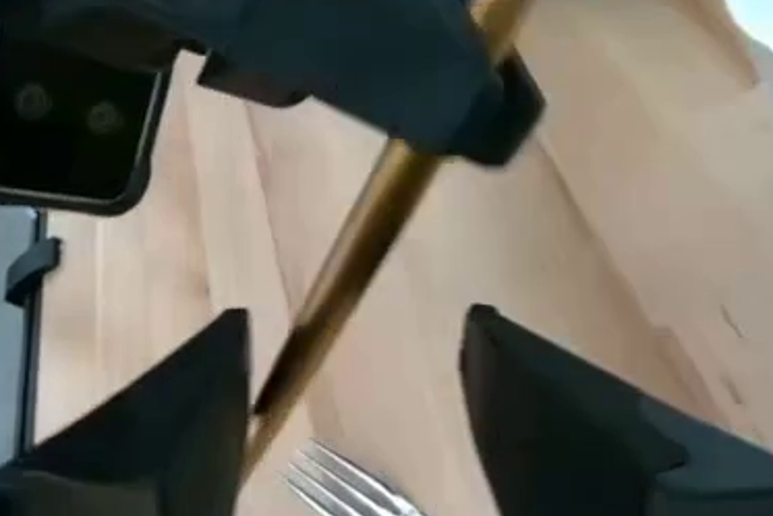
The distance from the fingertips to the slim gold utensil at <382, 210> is 3.0 cm.
